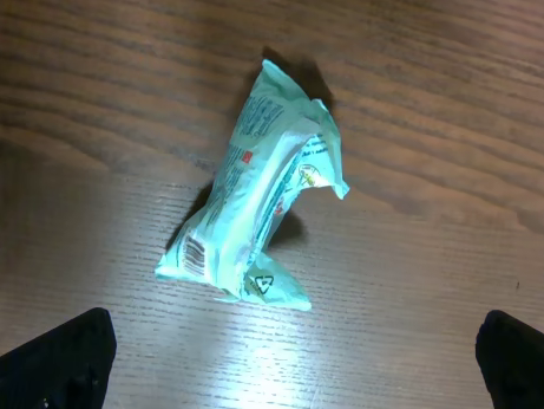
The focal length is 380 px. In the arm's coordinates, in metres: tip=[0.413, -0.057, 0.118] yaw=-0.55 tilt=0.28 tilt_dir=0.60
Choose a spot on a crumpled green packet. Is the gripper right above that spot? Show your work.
Crumpled green packet: at (261, 190)
Where the gripper would land: (270, 236)
Offset right in the picture ~ -0.004 m
Offset up in the picture ~ 0.021 m
Picture right, in the arm's axes = (cos(yaw), sin(yaw)) = (cos(-0.55), sin(-0.55)) = (0.853, -0.523)
Picture up, in the arm's axes = (-sin(yaw), cos(yaw)) = (0.523, 0.853)
Move = offset right * picture right + offset up * picture up = -0.004 * (0.853, -0.523) + 0.021 * (0.523, 0.853) = (0.008, 0.020) m
Target = tip + move = (0.413, -0.057) + (0.008, 0.020) = (0.421, -0.037) m
Distance to move = sqrt(0.008**2 + 0.020**2) = 0.022 m
Lined up (within 0.02 m)? 0.022 >= 0.02, so no
